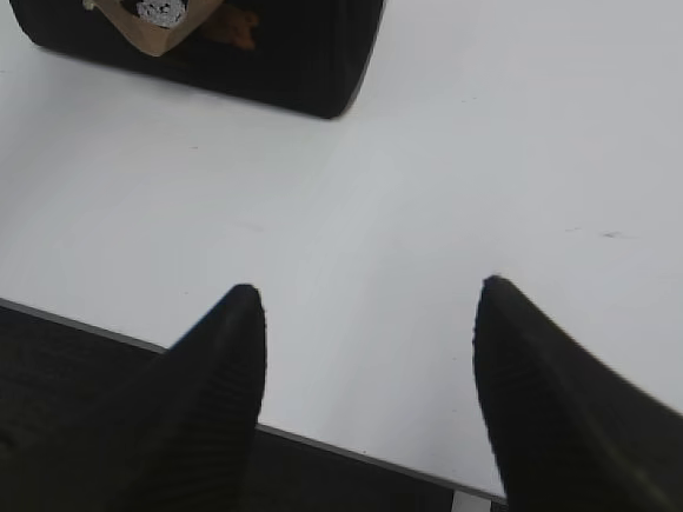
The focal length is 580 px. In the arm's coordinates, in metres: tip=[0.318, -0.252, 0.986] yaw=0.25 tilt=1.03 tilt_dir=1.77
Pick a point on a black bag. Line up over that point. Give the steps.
Black bag: at (284, 30)
Where the gripper would land: (334, 492)
Gap right in the image ≈ -0.040 m
Gap up in the image ≈ 0.258 m
Image right, in the arm's axes = (cos(yaw), sin(yaw)) = (cos(0.25), sin(0.25)) = (0.969, 0.247)
Image up, in the arm's axes = (-sin(yaw), cos(yaw)) = (-0.247, 0.969)
Move = gap right × image right + gap up × image up = -0.040 × (0.969, 0.247) + 0.258 × (-0.247, 0.969) = (-0.102, 0.240) m
Goal = tip + move = (0.318, -0.252) + (-0.102, 0.240) = (0.216, -0.012) m
Distance to move = √((-0.102)² + 0.240²) = 0.261 m
Lined up already (within 0.02 m)? 0.261 ≥ 0.02, so no
